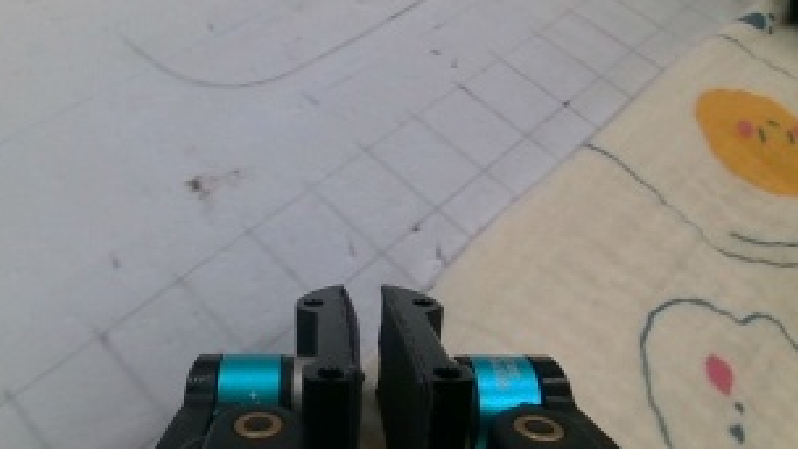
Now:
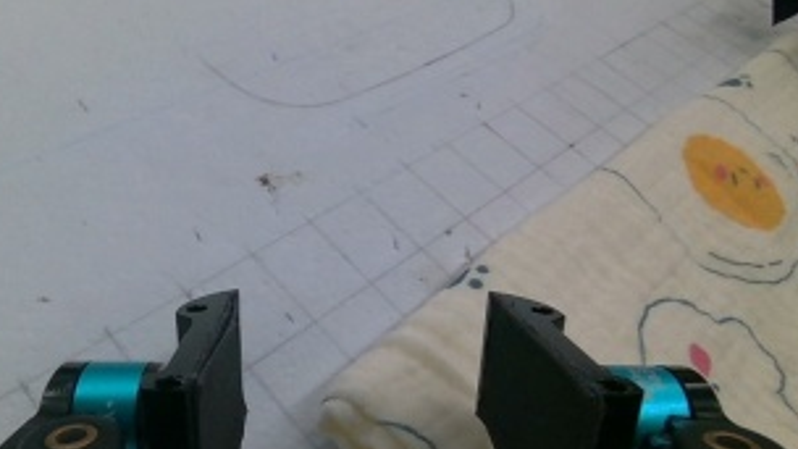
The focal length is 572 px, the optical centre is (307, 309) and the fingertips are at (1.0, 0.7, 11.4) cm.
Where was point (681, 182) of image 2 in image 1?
[693, 147]
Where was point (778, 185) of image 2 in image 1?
out of view
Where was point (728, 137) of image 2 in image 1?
[750, 87]
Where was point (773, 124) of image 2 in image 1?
out of view
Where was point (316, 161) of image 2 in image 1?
[258, 154]
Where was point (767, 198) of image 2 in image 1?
out of view
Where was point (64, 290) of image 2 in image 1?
out of view
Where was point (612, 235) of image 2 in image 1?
[601, 230]
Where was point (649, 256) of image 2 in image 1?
[650, 249]
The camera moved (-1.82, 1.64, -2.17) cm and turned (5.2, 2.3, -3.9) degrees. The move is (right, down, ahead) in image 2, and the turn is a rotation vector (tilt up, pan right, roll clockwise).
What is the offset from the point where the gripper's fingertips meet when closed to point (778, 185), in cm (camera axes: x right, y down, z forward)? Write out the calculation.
Match in image 1: out of view, so can't triangulate
Depth ≈ 18.4 cm
Right of the camera ≈ 15.3 cm
Down from the camera ≈ -4.1 cm
Offset = (right, down, depth) - fingertips = (15.3, -4.1, 18.4) - (1.0, 0.7, 11.4) = (14.3, -4.8, 7.0) cm
Would the fingertips close on that exact spot? no
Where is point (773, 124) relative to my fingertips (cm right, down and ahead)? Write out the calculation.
Match in image 1: out of view, so can't triangulate
Depth ≈ 20.1 cm
Right of the camera ≈ 16.6 cm
Down from the camera ≈ -6.6 cm
Offset = (right, down, depth) - fingertips = (16.6, -6.6, 20.1) - (1.0, 0.7, 11.4) = (15.6, -7.3, 8.7) cm
Would the fingertips close on that exact spot? no
